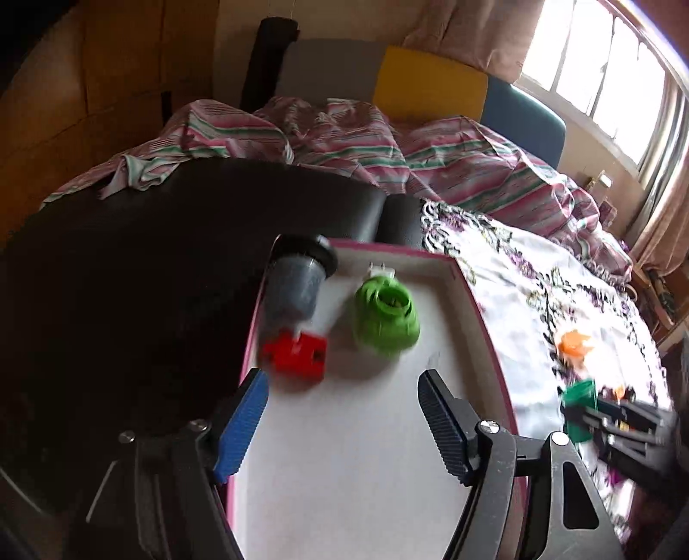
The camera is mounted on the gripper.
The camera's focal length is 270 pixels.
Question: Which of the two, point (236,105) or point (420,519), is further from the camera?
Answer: point (236,105)

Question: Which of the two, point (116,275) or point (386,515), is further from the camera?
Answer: point (116,275)

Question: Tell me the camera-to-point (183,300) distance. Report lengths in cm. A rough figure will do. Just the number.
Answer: 22

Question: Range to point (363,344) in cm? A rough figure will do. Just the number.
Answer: 19

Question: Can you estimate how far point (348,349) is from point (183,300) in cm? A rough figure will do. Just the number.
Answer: 16

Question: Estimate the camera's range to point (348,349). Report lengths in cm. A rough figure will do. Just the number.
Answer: 21

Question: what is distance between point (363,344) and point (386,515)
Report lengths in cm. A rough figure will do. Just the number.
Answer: 13

